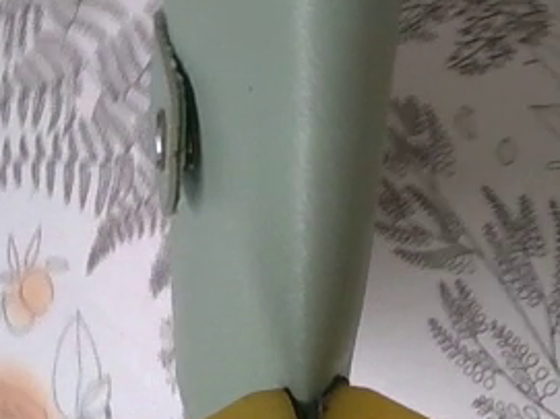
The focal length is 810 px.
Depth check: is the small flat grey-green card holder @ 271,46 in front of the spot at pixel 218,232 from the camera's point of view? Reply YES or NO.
YES
